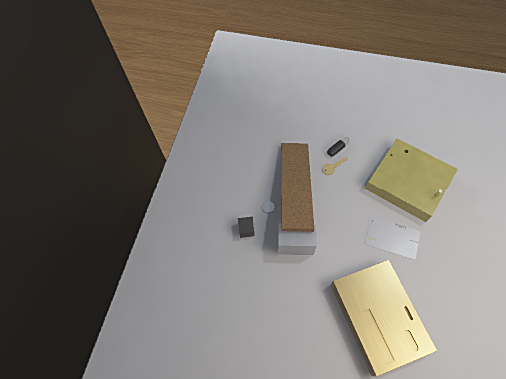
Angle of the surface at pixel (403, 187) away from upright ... 90°
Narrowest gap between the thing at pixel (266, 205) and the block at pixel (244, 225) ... 2.6 centimeters
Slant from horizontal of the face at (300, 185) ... 14°
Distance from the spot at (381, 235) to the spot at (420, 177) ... 12.8 centimeters
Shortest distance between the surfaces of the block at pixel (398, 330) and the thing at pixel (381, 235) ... 2.5 centimeters
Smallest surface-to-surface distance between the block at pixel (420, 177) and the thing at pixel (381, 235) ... 2.1 centimeters
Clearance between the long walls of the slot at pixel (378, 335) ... 1.3 centimeters
